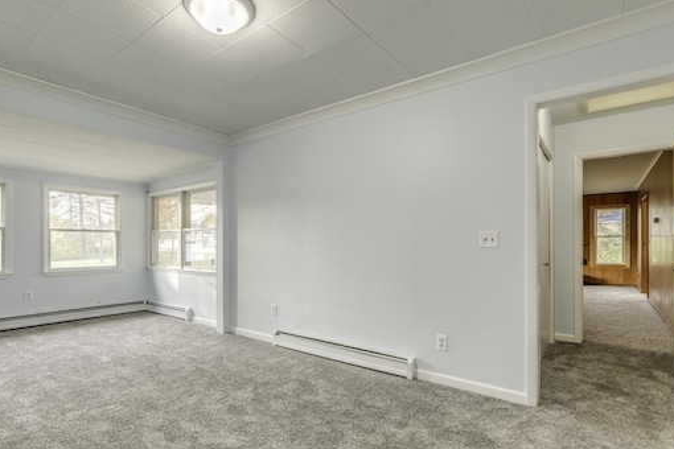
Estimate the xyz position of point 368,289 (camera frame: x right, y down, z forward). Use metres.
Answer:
(0.27, 0.60, 3.39)

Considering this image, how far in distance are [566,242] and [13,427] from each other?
5.34 meters

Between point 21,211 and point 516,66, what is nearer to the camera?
point 516,66

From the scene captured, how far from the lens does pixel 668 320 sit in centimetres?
507

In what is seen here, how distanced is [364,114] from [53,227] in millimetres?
4819

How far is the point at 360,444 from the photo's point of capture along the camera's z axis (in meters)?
2.04

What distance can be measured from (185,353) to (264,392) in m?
1.38

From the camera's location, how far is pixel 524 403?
102 inches

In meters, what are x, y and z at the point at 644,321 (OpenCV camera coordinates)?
(4.24, 1.36, 5.41)

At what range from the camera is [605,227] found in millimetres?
10257

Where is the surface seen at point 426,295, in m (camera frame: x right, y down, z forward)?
(0.72, 0.58, 3.06)

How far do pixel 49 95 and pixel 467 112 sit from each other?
132 inches

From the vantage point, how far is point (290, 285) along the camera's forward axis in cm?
399

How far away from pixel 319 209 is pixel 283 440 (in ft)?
7.22

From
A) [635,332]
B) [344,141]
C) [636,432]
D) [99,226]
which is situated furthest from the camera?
[99,226]

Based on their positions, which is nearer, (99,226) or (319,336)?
(319,336)

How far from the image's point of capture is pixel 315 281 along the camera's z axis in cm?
377

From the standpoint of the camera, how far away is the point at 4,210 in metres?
4.67

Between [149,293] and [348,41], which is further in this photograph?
[149,293]

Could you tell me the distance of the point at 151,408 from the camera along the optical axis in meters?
2.40

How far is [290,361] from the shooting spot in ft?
11.4

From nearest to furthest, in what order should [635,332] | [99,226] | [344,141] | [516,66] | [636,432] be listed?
[636,432] → [516,66] → [344,141] → [635,332] → [99,226]

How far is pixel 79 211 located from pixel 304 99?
14.1 feet
